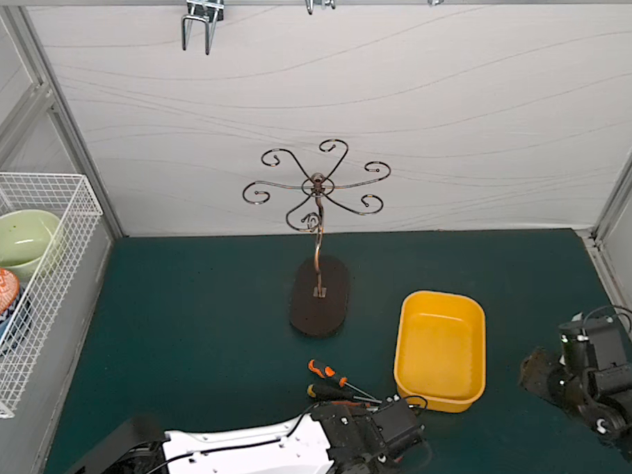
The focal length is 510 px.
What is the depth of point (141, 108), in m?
0.999
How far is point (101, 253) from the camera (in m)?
1.220
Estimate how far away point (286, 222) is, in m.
0.787
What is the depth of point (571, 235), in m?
1.255
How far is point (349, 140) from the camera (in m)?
0.936
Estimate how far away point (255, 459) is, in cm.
49.6
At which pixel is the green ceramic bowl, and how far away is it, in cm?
(18, 240), 75.0 cm
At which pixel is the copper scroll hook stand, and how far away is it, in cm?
(306, 215), 79.6 cm
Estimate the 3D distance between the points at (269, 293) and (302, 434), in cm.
58.6
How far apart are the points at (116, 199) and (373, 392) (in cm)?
73.5
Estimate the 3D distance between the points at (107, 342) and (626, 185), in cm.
116.9
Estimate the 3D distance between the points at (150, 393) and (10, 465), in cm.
24.4
